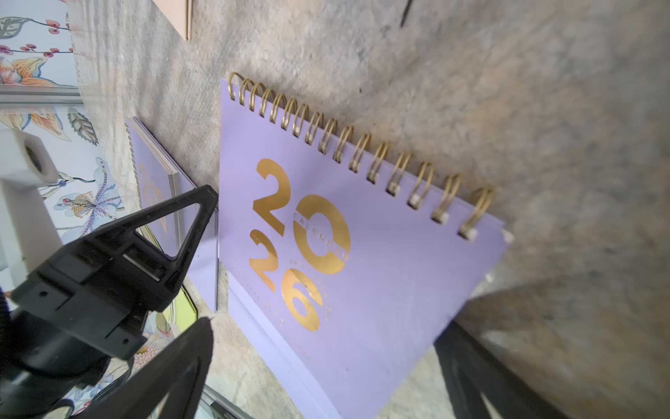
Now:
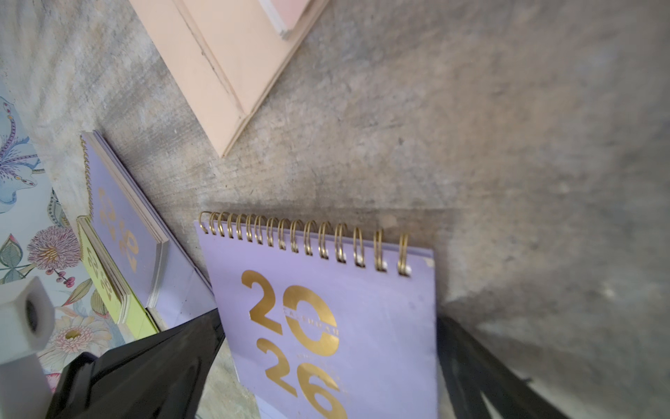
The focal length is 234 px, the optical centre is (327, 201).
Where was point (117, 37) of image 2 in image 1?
[134, 19]
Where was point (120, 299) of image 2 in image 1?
hidden
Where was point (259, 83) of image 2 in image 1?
out of view
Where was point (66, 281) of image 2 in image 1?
hidden
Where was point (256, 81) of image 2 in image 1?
out of view
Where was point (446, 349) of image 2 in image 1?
on the gripper
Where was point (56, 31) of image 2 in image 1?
[113, 59]
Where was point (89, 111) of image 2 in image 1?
[132, 107]
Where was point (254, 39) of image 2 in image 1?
out of view
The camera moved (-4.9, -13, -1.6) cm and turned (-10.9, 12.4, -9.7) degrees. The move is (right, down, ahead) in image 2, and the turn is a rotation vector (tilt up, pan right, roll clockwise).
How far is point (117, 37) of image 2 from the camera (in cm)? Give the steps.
In image 1: (134, 19)
Lens distortion: small, but non-square pixels can throw off triangulation
Estimated depth: about 16.7 cm
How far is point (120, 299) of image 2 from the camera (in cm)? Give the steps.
In image 1: hidden, so can't triangulate
Estimated depth: about 34.8 cm
